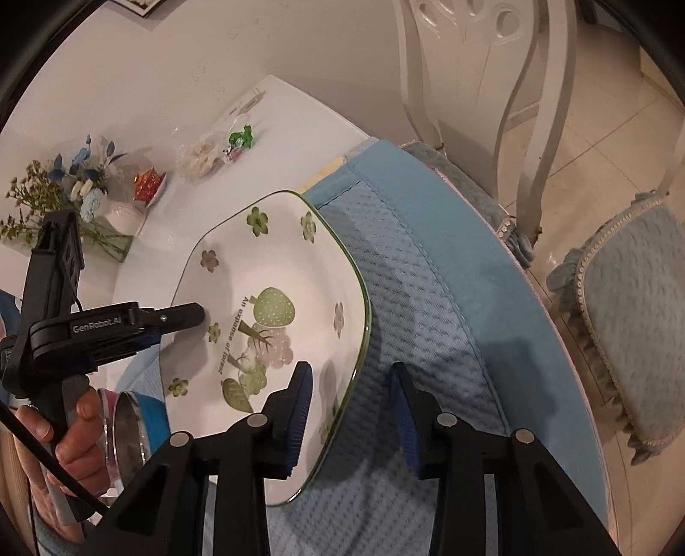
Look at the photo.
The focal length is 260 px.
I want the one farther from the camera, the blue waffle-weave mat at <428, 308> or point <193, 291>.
point <193, 291>

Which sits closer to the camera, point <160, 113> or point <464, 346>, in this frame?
point <464, 346>

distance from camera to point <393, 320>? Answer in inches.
5.0 inches

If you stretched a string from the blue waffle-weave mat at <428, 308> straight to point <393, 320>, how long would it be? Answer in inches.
0.7 inches

